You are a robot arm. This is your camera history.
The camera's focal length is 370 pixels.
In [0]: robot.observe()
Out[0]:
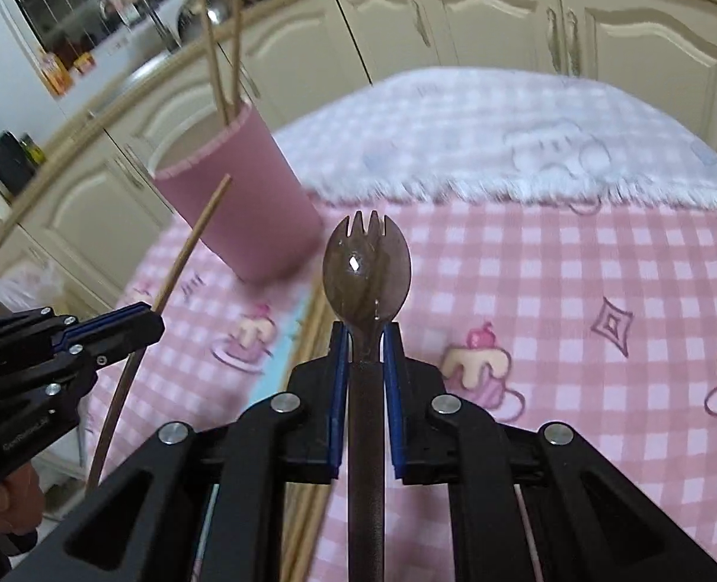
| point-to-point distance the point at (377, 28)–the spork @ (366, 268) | 44 inches |
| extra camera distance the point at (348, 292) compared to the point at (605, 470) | 3 inches |
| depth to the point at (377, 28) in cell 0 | 36 inches |
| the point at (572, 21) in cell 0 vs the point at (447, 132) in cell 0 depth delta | 7 inches |
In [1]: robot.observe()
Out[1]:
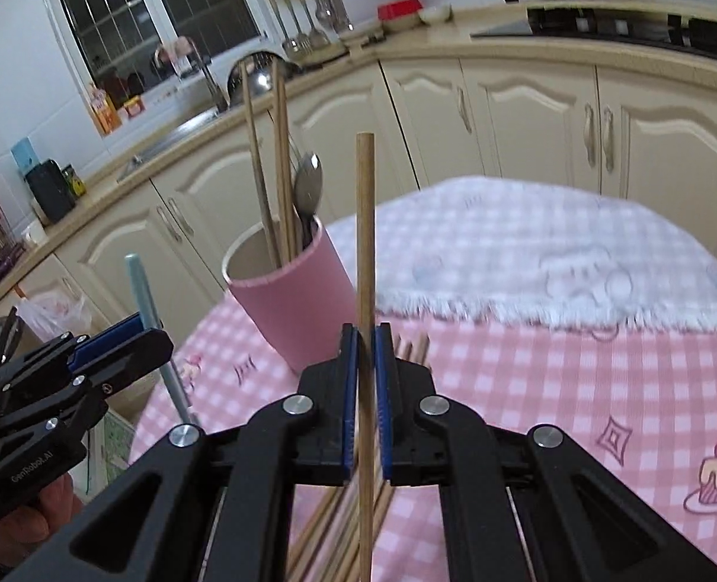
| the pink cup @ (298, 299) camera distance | 9 inches |
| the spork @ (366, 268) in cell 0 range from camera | 5 inches |
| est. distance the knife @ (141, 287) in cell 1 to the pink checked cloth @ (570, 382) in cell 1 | 10 inches |
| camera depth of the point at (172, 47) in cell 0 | 42 inches |
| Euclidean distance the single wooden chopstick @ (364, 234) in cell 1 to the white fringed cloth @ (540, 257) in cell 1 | 9 inches |
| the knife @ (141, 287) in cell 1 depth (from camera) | 6 inches |
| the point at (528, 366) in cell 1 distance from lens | 9 inches |
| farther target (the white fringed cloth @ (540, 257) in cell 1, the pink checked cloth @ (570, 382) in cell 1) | the white fringed cloth |
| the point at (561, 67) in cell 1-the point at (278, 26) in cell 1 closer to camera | the point at (561, 67) in cell 1 |
